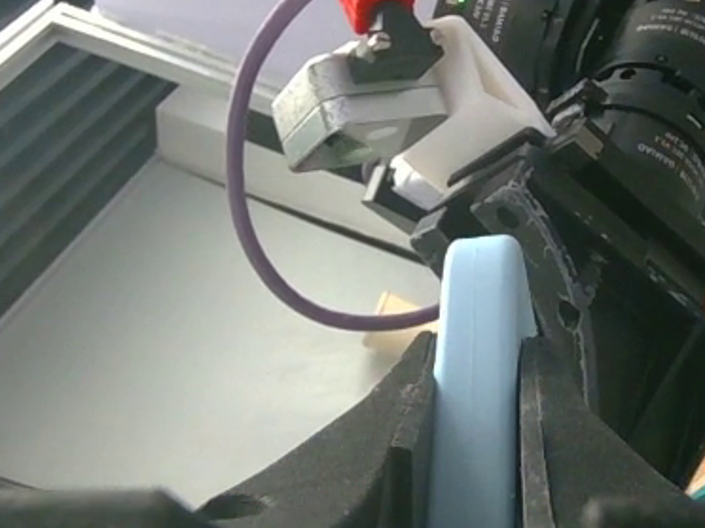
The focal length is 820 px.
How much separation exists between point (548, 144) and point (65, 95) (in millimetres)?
3430

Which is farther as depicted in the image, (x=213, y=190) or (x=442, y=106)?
(x=213, y=190)

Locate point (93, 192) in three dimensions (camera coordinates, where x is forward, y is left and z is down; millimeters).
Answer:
(3782, 1072, -310)

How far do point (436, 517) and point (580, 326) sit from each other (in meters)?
0.139

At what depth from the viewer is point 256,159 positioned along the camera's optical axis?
371.4 cm

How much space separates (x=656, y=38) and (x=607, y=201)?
0.287ft

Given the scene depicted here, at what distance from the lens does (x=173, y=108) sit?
3871 mm

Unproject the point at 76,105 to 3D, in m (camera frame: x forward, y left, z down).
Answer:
(3.487, 1.055, -0.628)

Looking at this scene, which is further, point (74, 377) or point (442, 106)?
point (74, 377)

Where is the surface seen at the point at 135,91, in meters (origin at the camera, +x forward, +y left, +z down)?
(3.770, 0.907, -0.744)

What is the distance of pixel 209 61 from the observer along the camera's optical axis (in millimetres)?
985

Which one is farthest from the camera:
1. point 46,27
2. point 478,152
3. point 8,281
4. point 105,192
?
point 105,192

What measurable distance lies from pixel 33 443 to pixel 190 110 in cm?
153.7

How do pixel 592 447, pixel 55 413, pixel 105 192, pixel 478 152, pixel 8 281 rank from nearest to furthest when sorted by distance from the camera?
pixel 592 447 < pixel 478 152 < pixel 55 413 < pixel 8 281 < pixel 105 192

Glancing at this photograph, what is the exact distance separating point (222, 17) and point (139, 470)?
7.960ft

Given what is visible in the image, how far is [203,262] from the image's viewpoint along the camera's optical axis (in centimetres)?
367.1

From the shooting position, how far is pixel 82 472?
3083mm

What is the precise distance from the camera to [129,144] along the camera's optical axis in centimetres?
387.5

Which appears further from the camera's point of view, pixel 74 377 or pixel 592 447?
pixel 74 377

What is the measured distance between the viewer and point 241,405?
10.627ft

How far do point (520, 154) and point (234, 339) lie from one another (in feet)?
10.665

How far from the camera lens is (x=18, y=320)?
3474 millimetres

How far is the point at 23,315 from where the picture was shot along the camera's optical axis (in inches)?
137.46
